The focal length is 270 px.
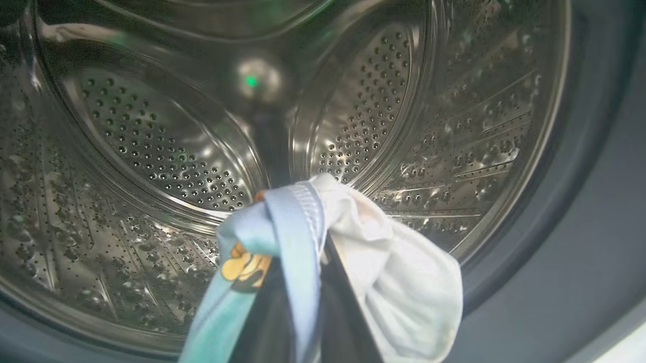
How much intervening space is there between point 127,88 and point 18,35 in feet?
0.354

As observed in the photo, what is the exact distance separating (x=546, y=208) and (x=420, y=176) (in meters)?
0.251

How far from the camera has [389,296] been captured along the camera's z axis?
105mm

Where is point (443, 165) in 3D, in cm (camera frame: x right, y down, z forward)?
(16.1, -2.1, 37.2)

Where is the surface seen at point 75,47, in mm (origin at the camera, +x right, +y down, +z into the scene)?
(-278, -152, 290)

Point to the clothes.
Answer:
[389,275]

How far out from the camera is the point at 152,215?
390mm

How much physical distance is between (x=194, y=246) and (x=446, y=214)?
1.165 ft

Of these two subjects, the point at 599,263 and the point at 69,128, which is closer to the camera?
the point at 599,263

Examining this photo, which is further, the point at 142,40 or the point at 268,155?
the point at 268,155

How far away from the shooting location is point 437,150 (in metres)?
0.391

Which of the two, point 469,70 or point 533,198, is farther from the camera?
point 469,70

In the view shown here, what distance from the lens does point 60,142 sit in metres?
0.306

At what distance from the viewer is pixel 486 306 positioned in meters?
0.173

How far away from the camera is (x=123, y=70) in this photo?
1.044ft

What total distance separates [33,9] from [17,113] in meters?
0.107

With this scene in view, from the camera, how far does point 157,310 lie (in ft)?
0.925

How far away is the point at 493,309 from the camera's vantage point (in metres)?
0.168
